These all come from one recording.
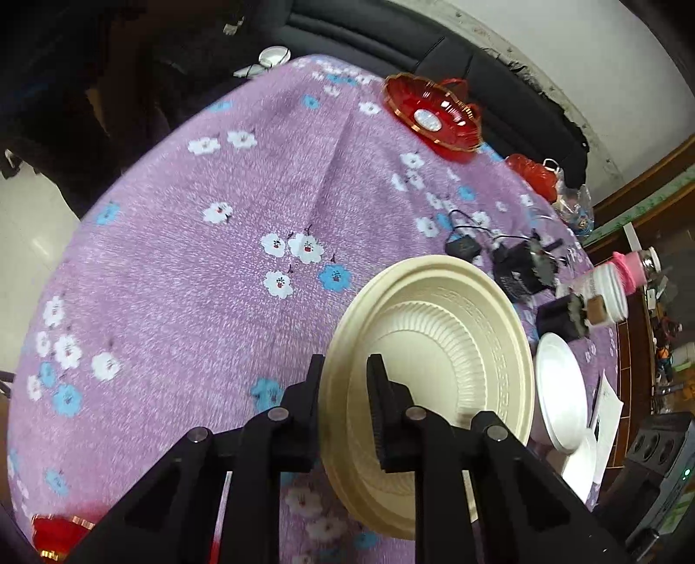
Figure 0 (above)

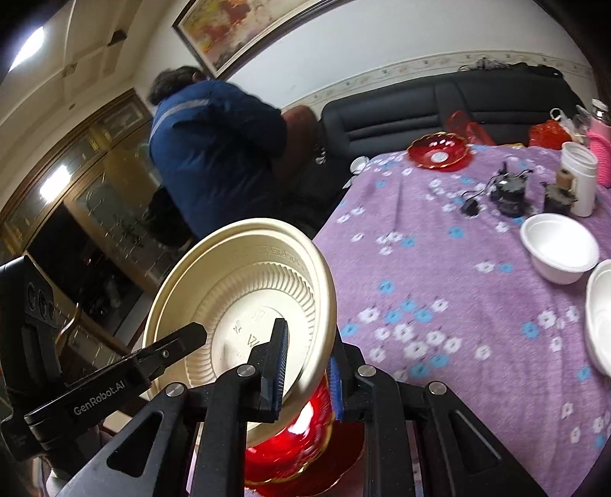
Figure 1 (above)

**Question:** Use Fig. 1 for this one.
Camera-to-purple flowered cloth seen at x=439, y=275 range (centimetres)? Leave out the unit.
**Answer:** 28.3

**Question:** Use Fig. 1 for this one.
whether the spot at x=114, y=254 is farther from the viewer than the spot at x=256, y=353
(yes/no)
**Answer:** Yes

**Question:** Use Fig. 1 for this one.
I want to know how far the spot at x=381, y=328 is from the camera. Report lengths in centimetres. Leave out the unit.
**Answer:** 27.9

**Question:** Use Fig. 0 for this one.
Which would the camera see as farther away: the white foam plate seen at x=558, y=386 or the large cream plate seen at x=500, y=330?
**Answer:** white foam plate

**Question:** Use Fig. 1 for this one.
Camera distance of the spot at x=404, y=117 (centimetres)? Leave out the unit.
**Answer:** 106.9

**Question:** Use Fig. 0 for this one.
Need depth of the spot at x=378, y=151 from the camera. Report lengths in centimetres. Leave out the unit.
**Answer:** 25.4

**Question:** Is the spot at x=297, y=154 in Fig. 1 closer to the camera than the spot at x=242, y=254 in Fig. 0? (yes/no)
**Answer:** No

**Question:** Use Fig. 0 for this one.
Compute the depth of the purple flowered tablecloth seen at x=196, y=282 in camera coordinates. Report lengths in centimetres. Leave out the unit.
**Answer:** 14.9

